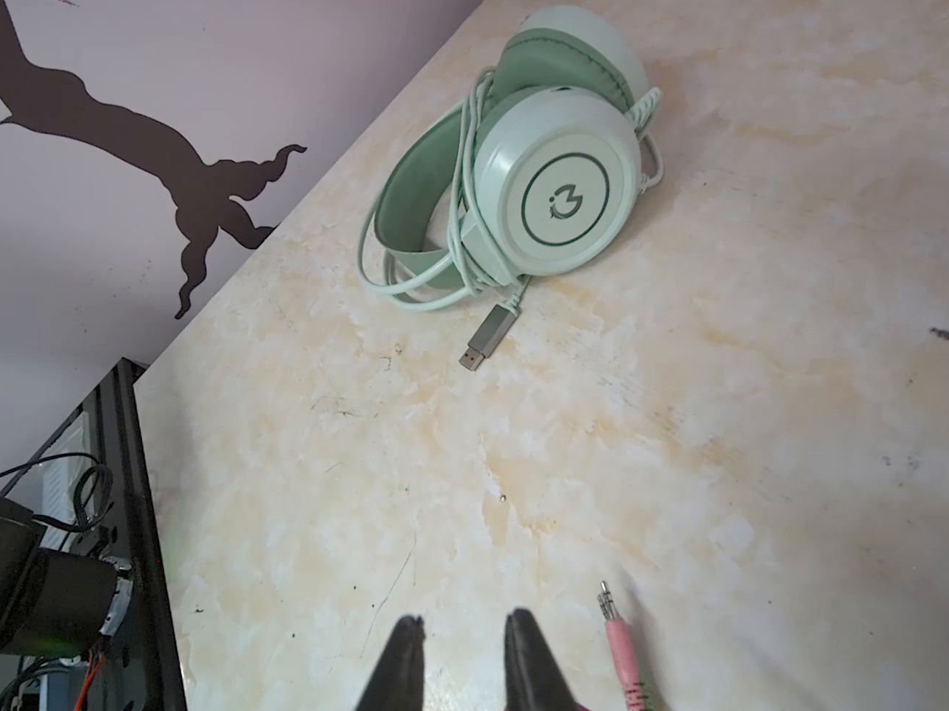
Q: How far should I advance the hand so its fingertips are level with the mint-green headphones at (556, 111)?
A: 21 centimetres
B: 10 centimetres
A: A: 21 centimetres
Q: how far left-right is the mint-green headphones at (556, 111) relative to the hand
A: 5 centimetres to the left
B: 5 centimetres to the right
A: B: 5 centimetres to the right
Q: In the wrist camera's image, what's the vertical gap between the mint-green headphones at (556, 111) and the gripper's pointing direction?
A: 8 centimetres down
B: 8 centimetres up
A: B: 8 centimetres up
